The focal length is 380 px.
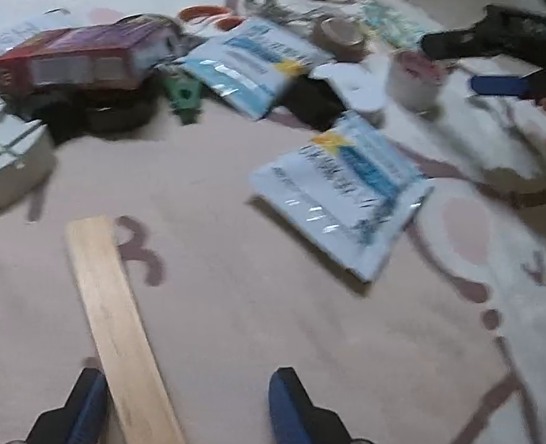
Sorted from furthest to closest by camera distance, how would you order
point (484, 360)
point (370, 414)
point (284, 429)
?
point (484, 360) → point (370, 414) → point (284, 429)

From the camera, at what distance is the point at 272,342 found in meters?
0.14

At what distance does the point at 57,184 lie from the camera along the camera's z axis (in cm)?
16.0

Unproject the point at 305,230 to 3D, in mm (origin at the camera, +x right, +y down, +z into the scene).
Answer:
(14, 3, 163)

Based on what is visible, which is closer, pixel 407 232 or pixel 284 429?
pixel 284 429

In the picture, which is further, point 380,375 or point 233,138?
point 233,138

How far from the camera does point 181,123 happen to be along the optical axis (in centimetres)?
20.0

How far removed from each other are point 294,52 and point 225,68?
5.4cm

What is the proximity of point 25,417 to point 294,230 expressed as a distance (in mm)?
135

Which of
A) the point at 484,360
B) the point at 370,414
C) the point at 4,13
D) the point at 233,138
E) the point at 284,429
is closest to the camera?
the point at 284,429

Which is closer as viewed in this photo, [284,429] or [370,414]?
[284,429]

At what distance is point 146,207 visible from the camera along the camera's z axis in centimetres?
16.2

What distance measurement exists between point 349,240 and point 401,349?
0.169 feet

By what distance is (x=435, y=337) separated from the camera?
15.9 centimetres

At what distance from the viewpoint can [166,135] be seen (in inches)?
7.57

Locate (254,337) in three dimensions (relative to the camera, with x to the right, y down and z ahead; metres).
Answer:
(-0.006, 0.043, 0.138)

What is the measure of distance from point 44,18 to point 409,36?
336 mm

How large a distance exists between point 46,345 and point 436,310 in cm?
17.0

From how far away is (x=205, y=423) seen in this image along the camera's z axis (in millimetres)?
115

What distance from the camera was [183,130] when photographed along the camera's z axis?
197 millimetres

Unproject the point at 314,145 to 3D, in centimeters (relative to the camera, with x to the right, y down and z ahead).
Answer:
(2.1, -3.8, 18.8)

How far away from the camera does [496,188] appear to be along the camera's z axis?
23.8 centimetres

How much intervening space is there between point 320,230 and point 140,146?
9.9cm
